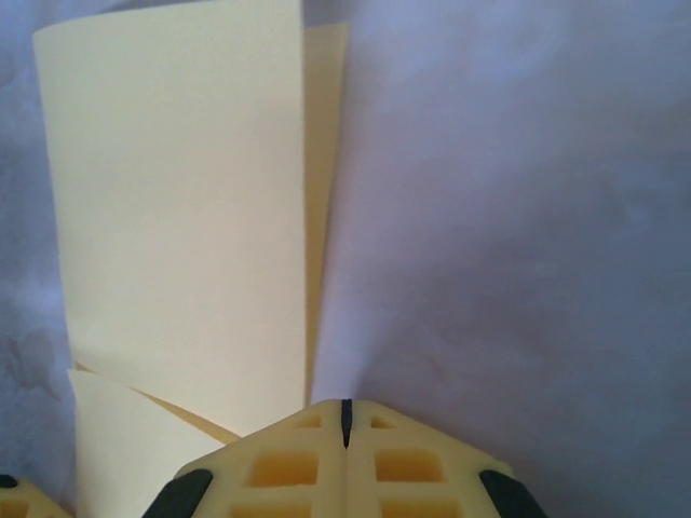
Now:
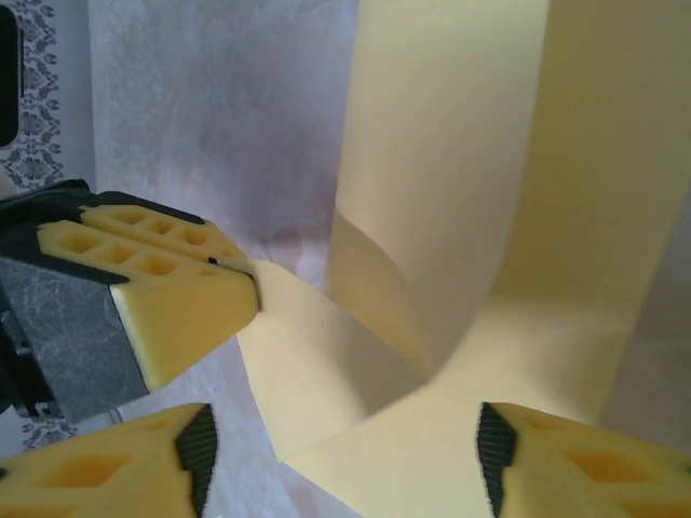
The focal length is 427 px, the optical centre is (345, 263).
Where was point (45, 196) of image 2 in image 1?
moved
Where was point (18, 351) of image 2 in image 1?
out of view
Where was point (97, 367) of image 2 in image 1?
out of view
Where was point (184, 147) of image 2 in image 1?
out of view
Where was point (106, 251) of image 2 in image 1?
out of view
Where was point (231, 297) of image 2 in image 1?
out of view
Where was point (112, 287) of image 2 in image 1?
out of view
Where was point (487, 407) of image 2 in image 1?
on the gripper
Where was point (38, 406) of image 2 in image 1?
out of view
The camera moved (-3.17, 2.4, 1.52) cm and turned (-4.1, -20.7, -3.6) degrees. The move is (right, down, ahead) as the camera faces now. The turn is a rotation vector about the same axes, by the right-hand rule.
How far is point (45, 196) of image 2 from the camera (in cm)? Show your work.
Same point in image 1: it moved, so can't triangulate
Estimated depth ~ 14.3 cm
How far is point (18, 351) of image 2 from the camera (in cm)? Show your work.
Same point in image 1: out of view, so can't triangulate
Estimated depth ~ 12.8 cm
